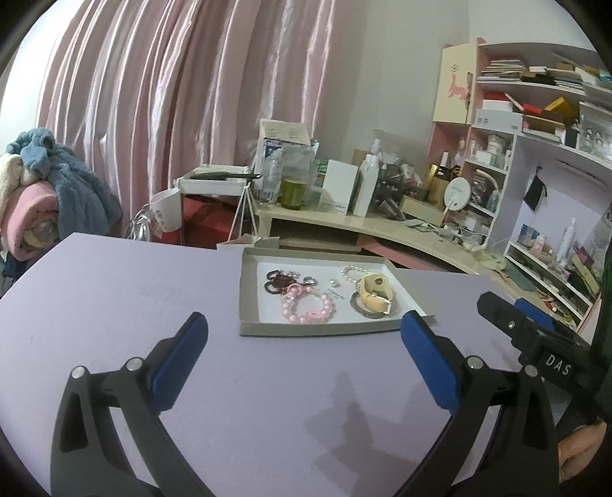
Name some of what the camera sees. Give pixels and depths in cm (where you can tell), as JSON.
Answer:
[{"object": "pearl bracelet", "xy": [353, 271]}, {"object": "white paper bag", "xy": [244, 240], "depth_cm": 70.4}, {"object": "pink bead bracelet", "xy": [308, 307]}, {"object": "cream watch", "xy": [377, 292]}, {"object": "dark red bead string", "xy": [277, 281]}, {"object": "shallow grey tray", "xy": [244, 290]}]

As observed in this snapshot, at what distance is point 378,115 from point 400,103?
164mm

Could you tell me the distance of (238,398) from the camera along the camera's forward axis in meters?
0.191

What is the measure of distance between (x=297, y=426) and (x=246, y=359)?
0.095 meters

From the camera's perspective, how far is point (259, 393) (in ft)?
0.665

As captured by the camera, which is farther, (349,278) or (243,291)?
(349,278)

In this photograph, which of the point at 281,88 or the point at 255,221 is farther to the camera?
the point at 281,88

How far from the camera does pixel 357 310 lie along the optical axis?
1.154ft

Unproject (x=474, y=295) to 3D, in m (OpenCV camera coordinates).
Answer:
(0.418, 0.112, 0.465)

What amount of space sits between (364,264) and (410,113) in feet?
3.482

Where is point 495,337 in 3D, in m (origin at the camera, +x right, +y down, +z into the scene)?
(0.374, 0.172, 0.326)

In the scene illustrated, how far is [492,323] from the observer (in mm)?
119

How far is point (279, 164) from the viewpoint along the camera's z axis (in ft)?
2.319

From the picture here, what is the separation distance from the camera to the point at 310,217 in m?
0.757

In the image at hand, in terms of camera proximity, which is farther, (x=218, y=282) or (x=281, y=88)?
(x=281, y=88)

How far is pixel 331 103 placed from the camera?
958 mm

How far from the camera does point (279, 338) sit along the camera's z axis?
277 millimetres

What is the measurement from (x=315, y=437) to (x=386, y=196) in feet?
3.413
